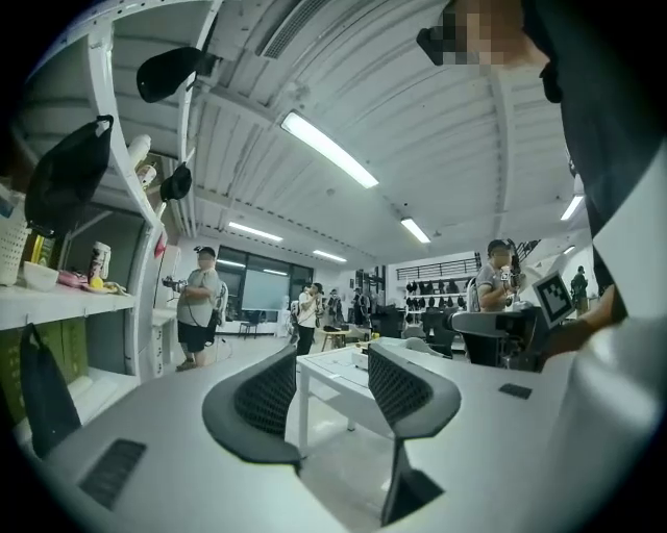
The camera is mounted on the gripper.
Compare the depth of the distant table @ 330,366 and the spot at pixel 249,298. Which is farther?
spot at pixel 249,298
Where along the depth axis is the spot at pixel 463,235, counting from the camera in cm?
331
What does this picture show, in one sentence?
It shows a robot gripper's fisheye view of a large indoor room with people, tables and shelving.
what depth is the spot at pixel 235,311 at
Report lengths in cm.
413
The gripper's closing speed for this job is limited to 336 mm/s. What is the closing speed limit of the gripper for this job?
The gripper's closing speed is limited to 336 mm/s.
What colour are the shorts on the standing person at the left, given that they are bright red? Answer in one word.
Black
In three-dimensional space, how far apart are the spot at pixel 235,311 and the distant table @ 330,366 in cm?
450
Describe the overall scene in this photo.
A wide fisheye view shows a bright indoor workspace with a corrugated ceiling and long lights. Several people are standing around the room, with a white table in the middle and shelves holding assorted items on the left. Two dark gripper jaws reach in from the bottom of the view.
